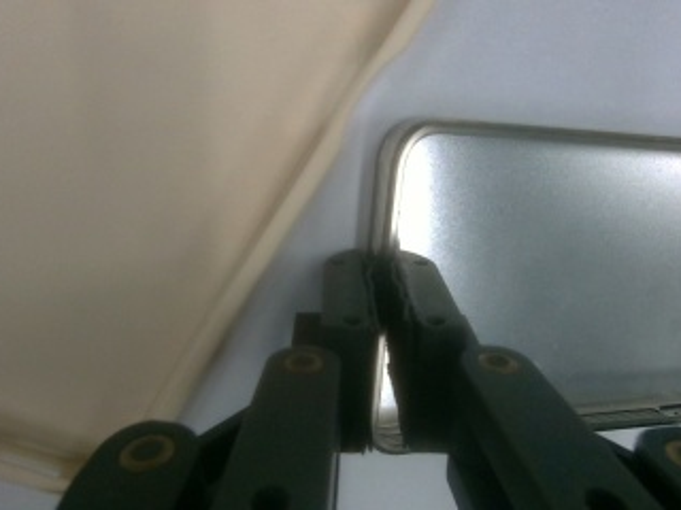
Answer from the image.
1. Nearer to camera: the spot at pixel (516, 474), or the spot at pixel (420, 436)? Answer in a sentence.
Of the spot at pixel (516, 474) and the spot at pixel (420, 436), the one in front from the camera's view is the spot at pixel (516, 474).
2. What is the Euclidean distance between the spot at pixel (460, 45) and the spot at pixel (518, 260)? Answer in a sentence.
The direct distance between the spot at pixel (460, 45) and the spot at pixel (518, 260) works out to 48mm.
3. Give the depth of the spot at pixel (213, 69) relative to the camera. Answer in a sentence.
From the viewpoint of this photo, the spot at pixel (213, 69) is 88mm away.
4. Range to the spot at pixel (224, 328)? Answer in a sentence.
The range from the camera to the spot at pixel (224, 328) is 104mm.
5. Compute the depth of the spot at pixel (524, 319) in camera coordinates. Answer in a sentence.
The z-distance from the camera to the spot at pixel (524, 319) is 105mm.
